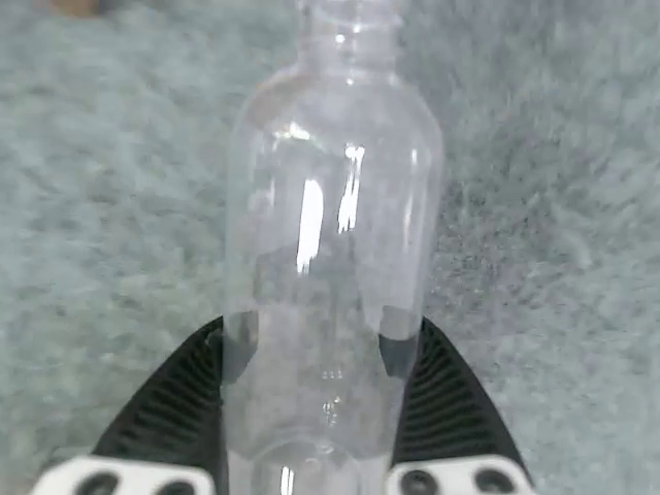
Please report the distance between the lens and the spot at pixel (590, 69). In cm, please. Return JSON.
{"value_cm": 19.2}

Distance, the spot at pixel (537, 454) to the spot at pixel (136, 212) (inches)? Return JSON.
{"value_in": 8.2}

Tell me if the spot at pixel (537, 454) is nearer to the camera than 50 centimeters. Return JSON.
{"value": true}

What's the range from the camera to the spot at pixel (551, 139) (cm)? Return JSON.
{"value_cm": 19.3}

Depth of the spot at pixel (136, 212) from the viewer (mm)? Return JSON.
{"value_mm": 173}

